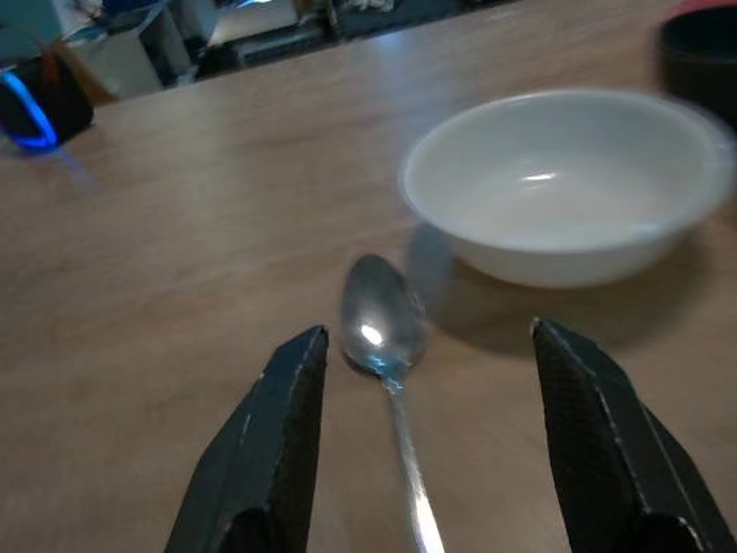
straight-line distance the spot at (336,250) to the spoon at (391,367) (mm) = 100
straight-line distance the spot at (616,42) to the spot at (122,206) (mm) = 432
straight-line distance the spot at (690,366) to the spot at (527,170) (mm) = 133
